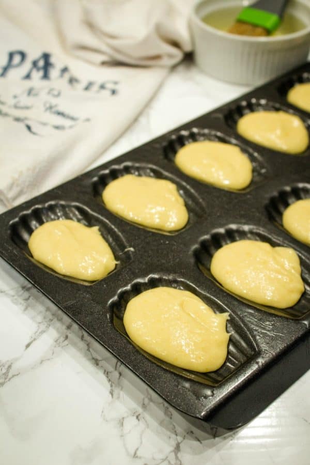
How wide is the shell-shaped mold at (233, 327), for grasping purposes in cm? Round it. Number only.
4

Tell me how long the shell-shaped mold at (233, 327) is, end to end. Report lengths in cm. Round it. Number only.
7

